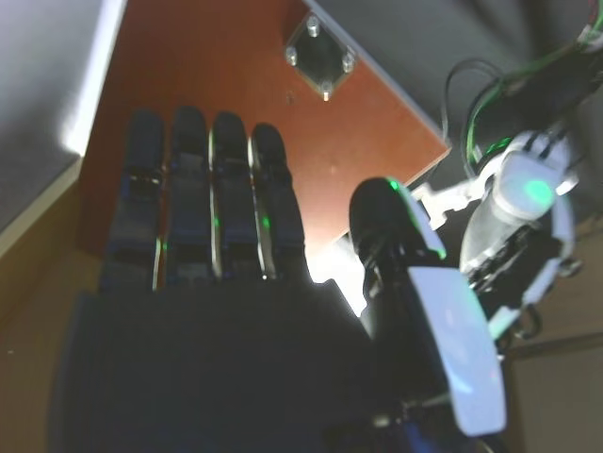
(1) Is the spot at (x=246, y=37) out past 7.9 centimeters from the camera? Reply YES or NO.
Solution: YES
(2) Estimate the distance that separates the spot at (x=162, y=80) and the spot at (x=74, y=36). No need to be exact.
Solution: About 6 centimeters
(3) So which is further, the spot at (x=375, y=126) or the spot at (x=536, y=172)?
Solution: The spot at (x=375, y=126)
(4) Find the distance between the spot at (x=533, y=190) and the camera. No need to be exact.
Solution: About 16 centimeters
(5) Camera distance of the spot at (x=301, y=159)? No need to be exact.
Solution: About 24 centimeters
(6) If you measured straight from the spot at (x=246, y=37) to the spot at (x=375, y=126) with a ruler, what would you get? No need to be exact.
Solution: About 11 centimeters
